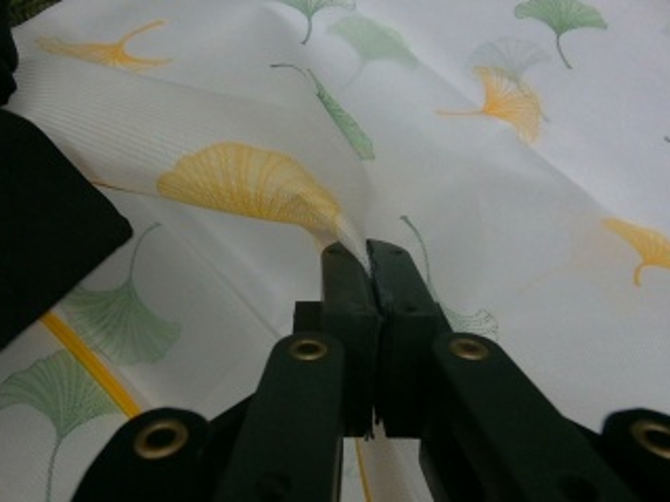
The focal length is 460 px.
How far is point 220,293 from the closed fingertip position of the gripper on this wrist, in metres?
0.098

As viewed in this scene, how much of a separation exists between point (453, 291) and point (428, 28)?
0.164 meters

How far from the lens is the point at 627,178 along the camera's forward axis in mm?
243

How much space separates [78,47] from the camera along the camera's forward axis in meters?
0.233

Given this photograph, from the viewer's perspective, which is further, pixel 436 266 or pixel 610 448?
pixel 436 266

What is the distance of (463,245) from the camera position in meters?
0.217

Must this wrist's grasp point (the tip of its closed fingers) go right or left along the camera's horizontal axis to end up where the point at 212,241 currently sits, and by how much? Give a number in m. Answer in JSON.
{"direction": "left", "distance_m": 0.060}

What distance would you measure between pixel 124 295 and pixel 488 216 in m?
0.171

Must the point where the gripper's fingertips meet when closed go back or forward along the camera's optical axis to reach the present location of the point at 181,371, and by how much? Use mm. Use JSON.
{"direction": "forward", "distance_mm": 67}

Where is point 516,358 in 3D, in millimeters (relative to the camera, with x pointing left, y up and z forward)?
(-78, -47, 198)

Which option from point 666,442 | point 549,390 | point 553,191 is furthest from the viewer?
point 553,191

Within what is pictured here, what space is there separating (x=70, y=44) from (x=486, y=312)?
25.0cm

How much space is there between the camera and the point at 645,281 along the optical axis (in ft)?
0.722

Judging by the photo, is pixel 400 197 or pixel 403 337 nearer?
pixel 403 337

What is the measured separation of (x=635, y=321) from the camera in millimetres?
211

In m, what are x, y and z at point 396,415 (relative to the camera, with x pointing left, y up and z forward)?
(-0.011, -0.030, 0.083)

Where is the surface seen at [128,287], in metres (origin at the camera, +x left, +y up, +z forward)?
(0.087, -0.016, 0.190)

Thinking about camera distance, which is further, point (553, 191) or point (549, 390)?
point (553, 191)

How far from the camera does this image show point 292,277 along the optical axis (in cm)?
19.8

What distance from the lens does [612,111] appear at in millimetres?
261

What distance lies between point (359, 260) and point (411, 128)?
150 millimetres

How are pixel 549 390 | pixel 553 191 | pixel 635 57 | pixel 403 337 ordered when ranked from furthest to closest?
pixel 635 57 → pixel 553 191 → pixel 549 390 → pixel 403 337

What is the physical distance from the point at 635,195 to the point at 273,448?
25.2 cm

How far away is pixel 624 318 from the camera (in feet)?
0.692

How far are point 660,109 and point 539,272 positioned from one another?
13.9 centimetres

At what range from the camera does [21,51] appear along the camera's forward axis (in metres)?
0.226

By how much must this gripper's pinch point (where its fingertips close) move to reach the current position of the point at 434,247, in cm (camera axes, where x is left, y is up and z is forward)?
(-4.1, 0.8, 10.2)
